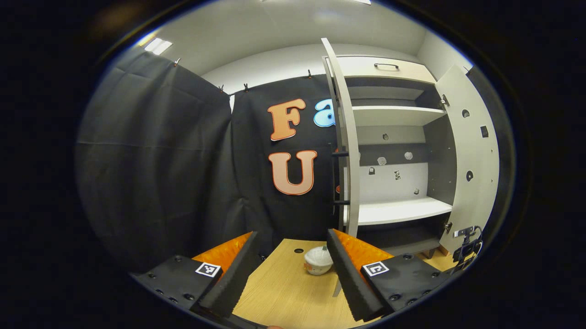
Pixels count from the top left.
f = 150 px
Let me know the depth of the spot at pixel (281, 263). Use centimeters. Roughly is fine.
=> 61
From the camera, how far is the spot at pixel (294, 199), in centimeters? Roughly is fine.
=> 91
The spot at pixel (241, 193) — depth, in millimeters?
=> 955
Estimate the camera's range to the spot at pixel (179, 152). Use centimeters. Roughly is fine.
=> 60
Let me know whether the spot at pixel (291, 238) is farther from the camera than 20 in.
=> yes
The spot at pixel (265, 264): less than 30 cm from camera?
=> no
